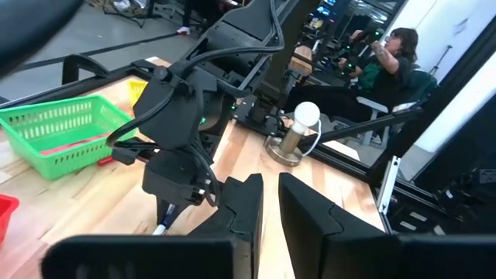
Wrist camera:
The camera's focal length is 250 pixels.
alignment offset from the gripper axis to the red basket near (12,204): 24.4 centimeters to the left and 8.7 centimeters down
gripper approach offset of the red basket near (12,204): 11.2 centimeters
